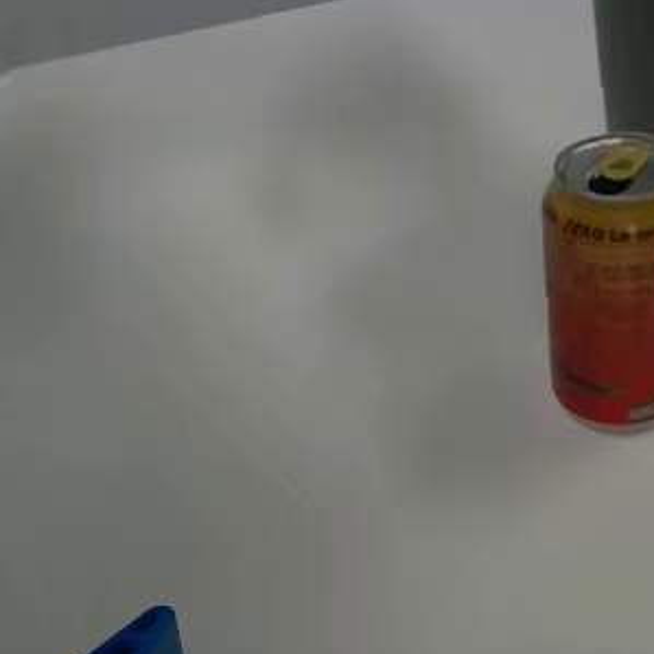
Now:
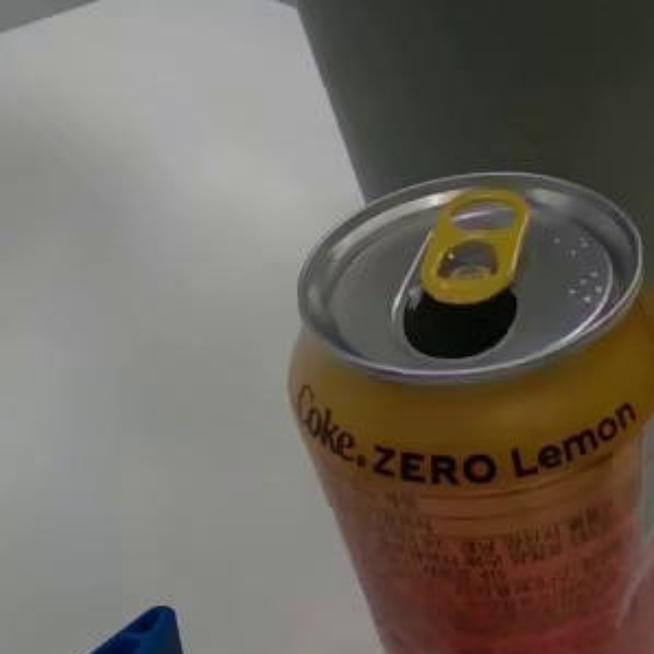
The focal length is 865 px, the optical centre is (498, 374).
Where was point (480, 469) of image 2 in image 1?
[598, 234]
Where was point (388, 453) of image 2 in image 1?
[569, 222]
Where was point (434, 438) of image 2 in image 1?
[586, 219]
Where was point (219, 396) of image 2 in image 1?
[497, 242]
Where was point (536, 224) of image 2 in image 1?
[652, 157]
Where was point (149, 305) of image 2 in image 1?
[469, 186]
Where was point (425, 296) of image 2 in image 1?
[600, 175]
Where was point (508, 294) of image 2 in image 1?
[631, 178]
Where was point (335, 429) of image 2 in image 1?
[554, 211]
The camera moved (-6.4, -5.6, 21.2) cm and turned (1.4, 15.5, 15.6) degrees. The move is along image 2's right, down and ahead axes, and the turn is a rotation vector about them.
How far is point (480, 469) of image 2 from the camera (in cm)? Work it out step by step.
Match in image 1: (598, 234)
Lens distortion: small
With the camera's turn undone = (598, 234) rotated by (-1.4, -15.5, -15.6) degrees = (326, 264)
Parallax in y = 264 - 469 = -205 px
Pixels from centre = 264 - 374 = -110 px
Depth = (focal length · move down - pixels from centre · move ahead) / parallax = (865 · (-5.6) - (-110) · 21.2) / (-205) = (-4844 - (-2332)) / (-205) = -2512 / (-205) = 12.3 cm
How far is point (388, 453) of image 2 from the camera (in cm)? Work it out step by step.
Match in image 1: (569, 222)
Lens distortion: small
With the camera's turn undone = (569, 222) rotated by (-1.4, -15.5, -15.6) degrees = (294, 259)
Parallax in y = 259 - 453 = -194 px
Pixels from centre = 259 - 374 = -115 px
Depth = (focal length · move down - pixels from centre · move ahead) / parallax = (865 · (-5.6) - (-115) · 21.2) / (-194) = (-4844 - (-2438)) / (-194) = -2406 / (-194) = 12.4 cm
